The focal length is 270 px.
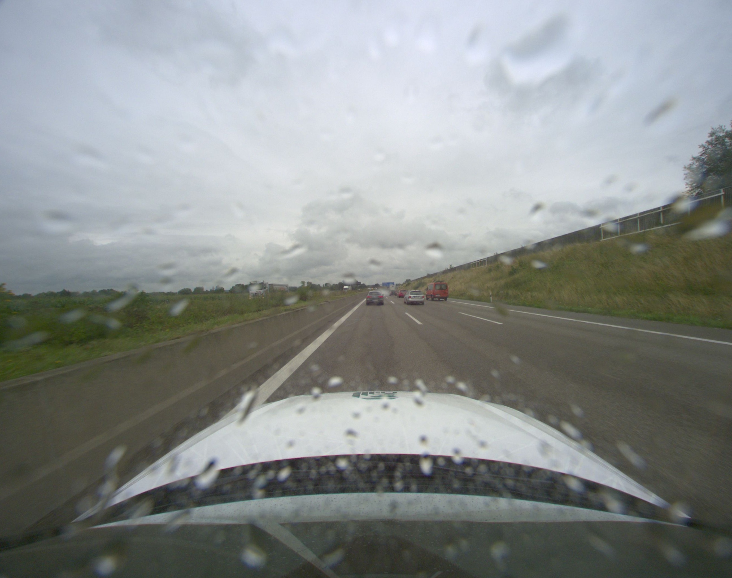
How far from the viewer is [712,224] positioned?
1828 cm

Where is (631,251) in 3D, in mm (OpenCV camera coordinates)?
(22022, -3016, 23197)

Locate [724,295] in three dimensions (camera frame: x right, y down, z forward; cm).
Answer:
(1732, 39, 1341)

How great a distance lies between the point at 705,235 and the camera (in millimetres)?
18221

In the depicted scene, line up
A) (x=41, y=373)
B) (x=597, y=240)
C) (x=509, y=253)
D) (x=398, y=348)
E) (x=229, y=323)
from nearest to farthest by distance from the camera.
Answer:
1. (x=41, y=373)
2. (x=229, y=323)
3. (x=398, y=348)
4. (x=597, y=240)
5. (x=509, y=253)

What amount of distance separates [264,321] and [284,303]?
644cm

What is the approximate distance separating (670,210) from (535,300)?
1262cm

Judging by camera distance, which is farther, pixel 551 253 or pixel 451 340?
pixel 551 253

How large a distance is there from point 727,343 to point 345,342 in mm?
10139

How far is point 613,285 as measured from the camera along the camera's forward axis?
20.4 m

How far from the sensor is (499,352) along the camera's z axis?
21.5 ft

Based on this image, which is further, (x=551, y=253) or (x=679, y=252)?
(x=551, y=253)

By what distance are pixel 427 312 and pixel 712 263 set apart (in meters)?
16.0

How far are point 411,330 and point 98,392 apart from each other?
868 cm

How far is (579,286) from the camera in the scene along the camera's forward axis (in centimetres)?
2408

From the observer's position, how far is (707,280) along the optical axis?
14681 millimetres

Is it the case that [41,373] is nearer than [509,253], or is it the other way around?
[41,373]

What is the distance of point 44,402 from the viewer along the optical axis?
6.58ft

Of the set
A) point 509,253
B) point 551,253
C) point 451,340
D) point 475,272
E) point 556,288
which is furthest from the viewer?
point 475,272

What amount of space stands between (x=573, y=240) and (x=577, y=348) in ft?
116

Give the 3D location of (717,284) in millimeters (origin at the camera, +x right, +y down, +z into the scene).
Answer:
(17884, -163, 14134)

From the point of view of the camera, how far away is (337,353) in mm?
6675

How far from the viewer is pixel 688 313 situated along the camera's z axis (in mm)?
13808
